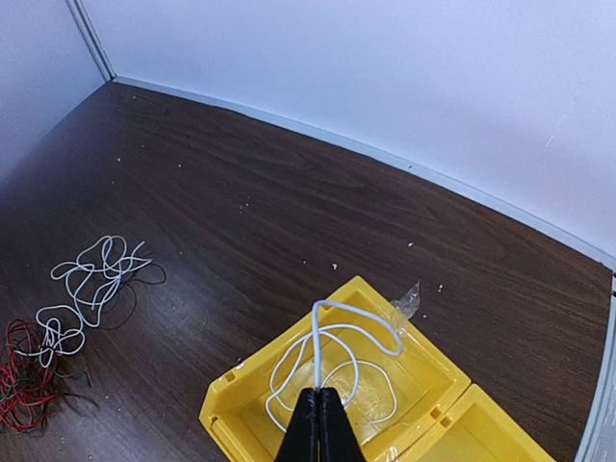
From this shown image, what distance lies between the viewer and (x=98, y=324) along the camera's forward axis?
321 millimetres

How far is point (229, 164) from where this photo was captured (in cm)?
44.3

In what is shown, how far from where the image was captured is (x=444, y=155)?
39.0cm

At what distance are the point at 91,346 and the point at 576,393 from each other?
53.5 centimetres

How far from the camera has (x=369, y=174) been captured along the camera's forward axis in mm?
407

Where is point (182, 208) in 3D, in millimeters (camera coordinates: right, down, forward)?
(-171, -27, 406)

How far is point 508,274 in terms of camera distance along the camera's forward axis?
1.027 ft

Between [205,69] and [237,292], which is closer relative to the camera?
[237,292]

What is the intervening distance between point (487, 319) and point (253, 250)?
0.262 meters

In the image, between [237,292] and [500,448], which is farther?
[237,292]

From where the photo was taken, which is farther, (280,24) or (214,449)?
(280,24)

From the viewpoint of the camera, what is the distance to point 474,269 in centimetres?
32.1

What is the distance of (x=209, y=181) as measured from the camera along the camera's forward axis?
428 mm

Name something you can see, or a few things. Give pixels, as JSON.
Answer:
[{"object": "held white cable", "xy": [339, 354]}, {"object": "red cable", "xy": [23, 380]}, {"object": "thin dark cable", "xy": [149, 281]}, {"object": "loose white cable", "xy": [94, 274]}]

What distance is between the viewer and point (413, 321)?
0.981 feet

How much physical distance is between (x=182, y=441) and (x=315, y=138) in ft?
1.350

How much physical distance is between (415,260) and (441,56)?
0.721ft

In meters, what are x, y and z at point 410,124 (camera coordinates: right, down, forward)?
(0.123, -0.131, 0.384)
